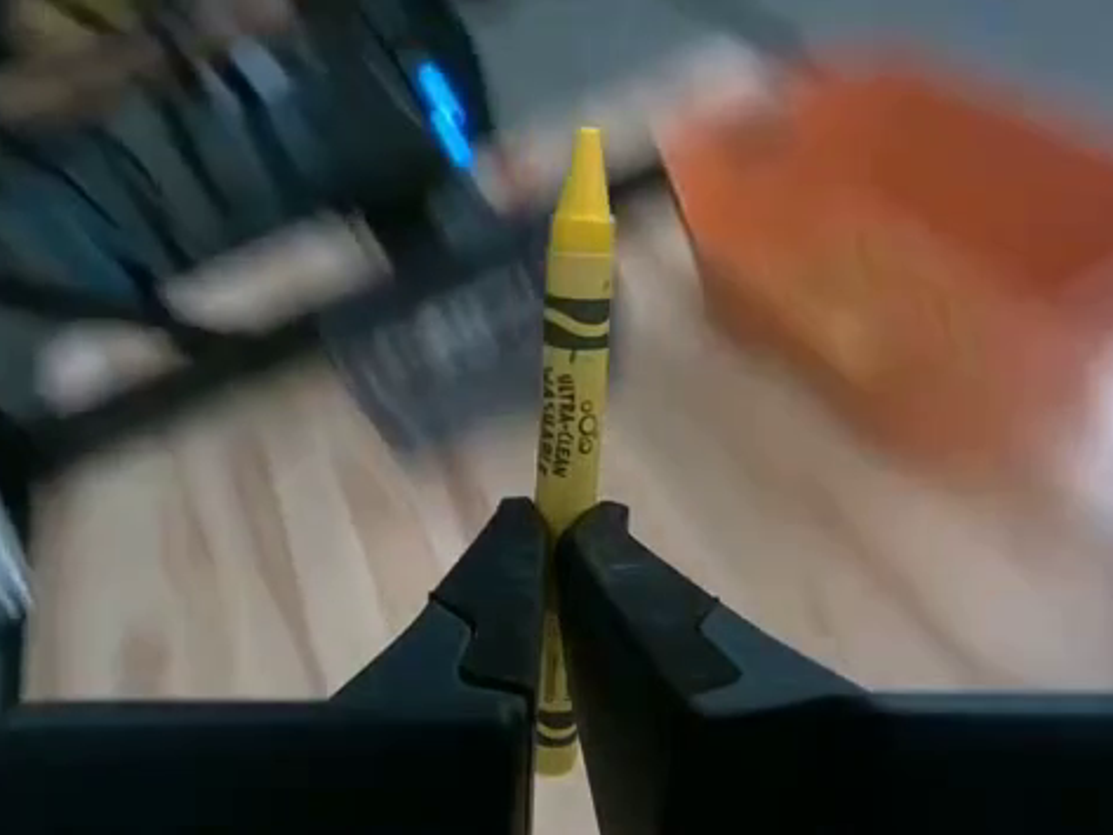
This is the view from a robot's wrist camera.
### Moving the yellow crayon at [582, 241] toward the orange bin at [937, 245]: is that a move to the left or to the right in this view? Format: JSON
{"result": "right"}

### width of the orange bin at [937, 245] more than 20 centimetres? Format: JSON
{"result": true}

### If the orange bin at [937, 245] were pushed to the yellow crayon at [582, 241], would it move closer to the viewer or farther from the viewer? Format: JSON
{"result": "closer"}

